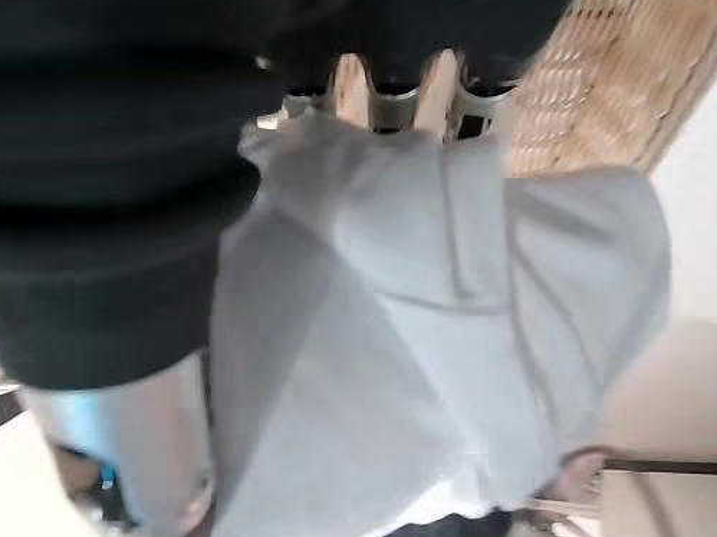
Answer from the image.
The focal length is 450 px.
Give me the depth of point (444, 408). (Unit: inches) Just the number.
4.2
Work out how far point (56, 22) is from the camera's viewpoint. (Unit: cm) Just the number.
4.1
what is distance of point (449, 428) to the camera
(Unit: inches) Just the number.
4.2
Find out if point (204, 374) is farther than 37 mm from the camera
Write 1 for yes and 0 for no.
1
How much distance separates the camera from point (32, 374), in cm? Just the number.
6.0
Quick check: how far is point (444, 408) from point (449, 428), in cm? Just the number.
0.5
